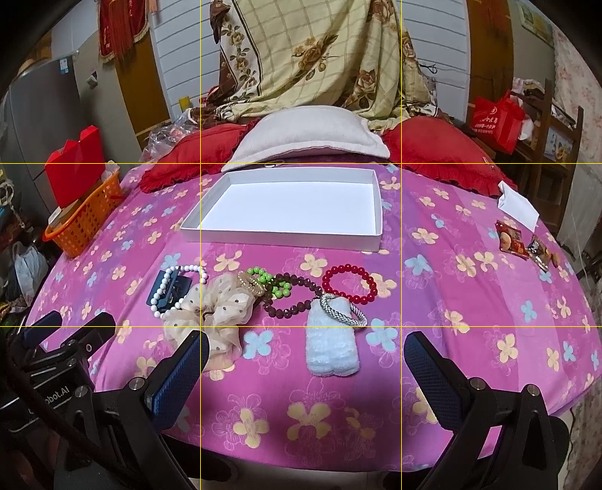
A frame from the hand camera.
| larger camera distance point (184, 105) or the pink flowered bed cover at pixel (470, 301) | point (184, 105) |
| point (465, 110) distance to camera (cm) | 85.5 |
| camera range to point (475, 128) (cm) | 84.7 |
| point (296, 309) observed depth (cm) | 26.9 |
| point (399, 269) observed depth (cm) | 29.7 |
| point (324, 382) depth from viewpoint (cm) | 21.4 |
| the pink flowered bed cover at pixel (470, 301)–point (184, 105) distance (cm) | 149.6 |
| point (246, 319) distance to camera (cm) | 24.6 |
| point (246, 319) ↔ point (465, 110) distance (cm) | 151.9 |
